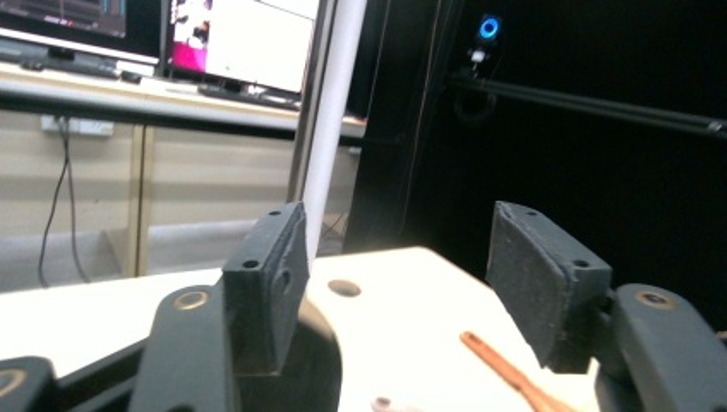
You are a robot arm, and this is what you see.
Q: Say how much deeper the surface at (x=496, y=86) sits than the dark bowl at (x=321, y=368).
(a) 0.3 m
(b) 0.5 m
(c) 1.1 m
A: c
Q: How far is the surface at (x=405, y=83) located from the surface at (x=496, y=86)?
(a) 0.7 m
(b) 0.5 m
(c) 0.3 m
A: c
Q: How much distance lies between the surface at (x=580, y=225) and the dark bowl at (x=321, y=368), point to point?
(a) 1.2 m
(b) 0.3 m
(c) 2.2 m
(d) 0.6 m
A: a
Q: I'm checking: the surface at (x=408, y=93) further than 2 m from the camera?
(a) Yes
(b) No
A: b
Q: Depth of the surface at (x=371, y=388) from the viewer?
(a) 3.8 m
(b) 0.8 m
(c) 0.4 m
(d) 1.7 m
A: c
